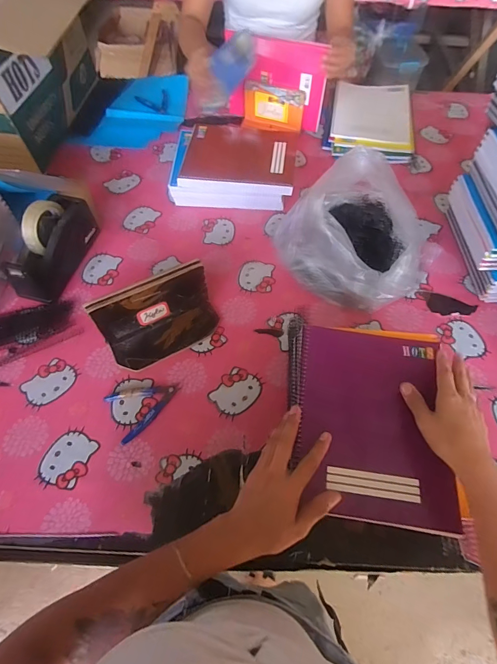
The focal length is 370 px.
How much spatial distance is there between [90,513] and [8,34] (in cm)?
96.9

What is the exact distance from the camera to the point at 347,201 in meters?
0.723

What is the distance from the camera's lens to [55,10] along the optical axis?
0.868 meters

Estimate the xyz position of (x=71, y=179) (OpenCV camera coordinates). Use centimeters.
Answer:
(-44.0, -38.1, 91.4)

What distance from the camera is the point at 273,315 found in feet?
2.353

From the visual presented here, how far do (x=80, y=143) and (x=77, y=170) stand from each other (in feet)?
0.331

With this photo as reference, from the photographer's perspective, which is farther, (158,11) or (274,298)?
(158,11)

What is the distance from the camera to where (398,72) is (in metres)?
1.989

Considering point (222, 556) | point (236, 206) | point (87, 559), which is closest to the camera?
point (222, 556)

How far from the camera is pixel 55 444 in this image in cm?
59.8

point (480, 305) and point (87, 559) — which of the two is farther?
point (480, 305)

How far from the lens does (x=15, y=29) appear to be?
2.592 ft

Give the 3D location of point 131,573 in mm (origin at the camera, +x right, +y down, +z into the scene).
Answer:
(-123, 255, 399)

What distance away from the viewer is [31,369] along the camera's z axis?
0.663 m

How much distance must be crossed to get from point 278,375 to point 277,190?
41.3 centimetres

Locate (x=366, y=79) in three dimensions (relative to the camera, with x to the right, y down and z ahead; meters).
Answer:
(0.692, -1.478, 2.088)

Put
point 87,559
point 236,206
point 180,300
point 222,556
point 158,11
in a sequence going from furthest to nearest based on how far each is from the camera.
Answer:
point 158,11 → point 236,206 → point 180,300 → point 87,559 → point 222,556

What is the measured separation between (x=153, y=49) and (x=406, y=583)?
9.231 feet

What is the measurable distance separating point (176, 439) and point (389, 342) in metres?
0.369

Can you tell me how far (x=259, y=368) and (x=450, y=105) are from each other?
1062mm

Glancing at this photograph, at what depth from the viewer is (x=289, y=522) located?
1.390ft

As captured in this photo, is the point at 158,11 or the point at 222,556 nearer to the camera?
the point at 222,556

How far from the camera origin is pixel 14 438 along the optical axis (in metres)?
0.602
